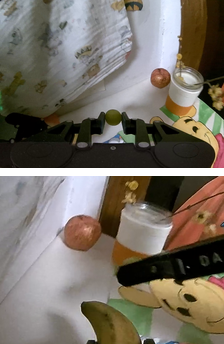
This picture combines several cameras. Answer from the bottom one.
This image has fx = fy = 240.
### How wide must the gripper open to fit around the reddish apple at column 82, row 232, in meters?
0.063

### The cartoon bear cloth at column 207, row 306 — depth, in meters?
0.377

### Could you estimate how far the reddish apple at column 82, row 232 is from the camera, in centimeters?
39.2

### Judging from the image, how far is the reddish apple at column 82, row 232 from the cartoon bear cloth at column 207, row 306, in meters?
0.241

